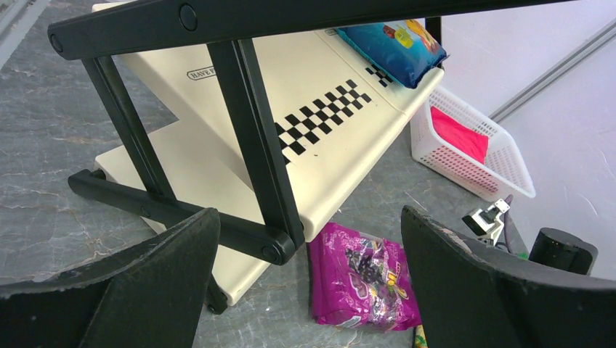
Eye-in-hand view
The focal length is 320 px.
Measured left/right from the fingertips, the bag at x=362, y=291 sits 0.070 meters to the right.
The bag at x=362, y=291 lies at roughly 0.425 meters from the camera.
